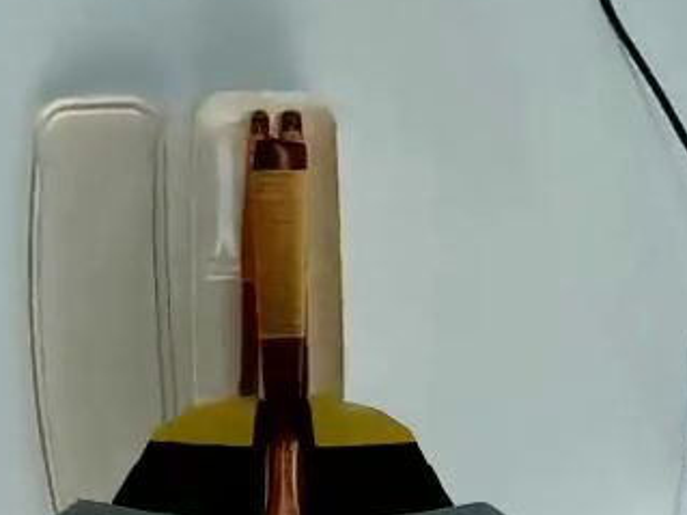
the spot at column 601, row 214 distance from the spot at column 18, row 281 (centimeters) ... 29
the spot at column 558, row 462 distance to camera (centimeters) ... 21
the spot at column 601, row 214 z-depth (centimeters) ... 23
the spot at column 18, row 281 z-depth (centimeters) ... 14
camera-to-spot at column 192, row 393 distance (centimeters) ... 16
